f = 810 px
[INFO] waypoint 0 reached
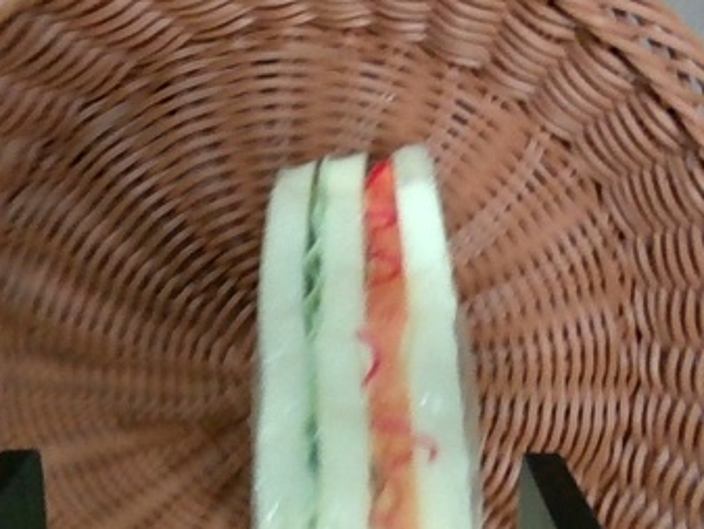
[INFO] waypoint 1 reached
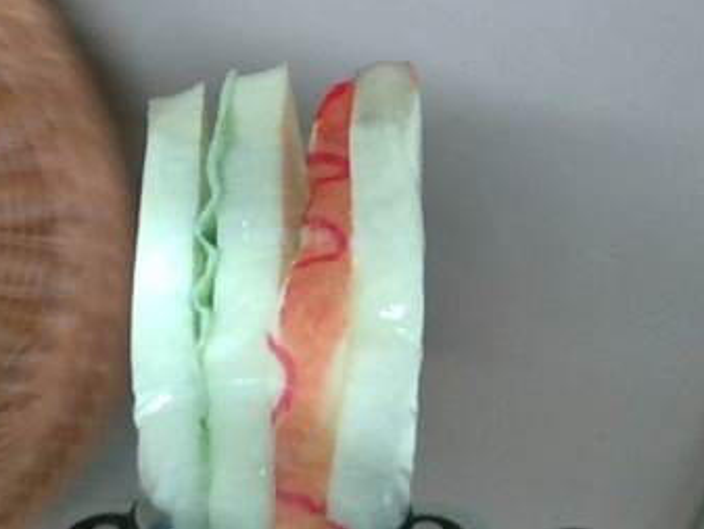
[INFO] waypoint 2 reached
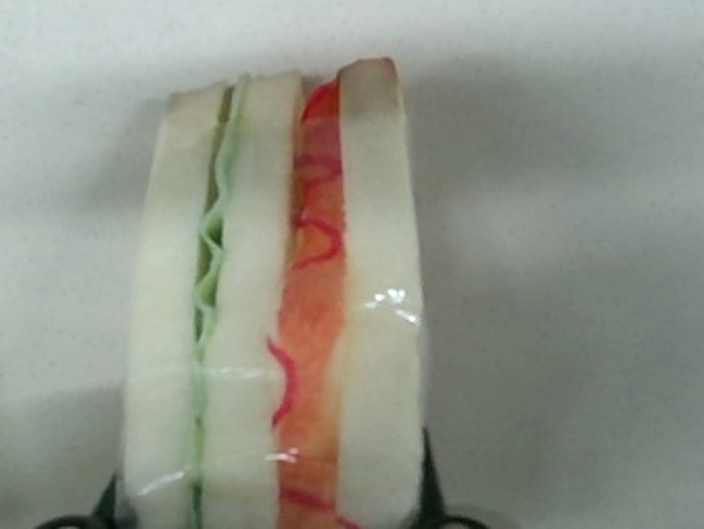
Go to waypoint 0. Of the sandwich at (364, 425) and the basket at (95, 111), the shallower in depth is the sandwich.
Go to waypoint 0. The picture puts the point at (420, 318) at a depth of 204 millimetres.
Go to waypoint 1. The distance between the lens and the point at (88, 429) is 293 millimetres.
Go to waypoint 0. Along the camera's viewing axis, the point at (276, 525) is 190 millimetres out.
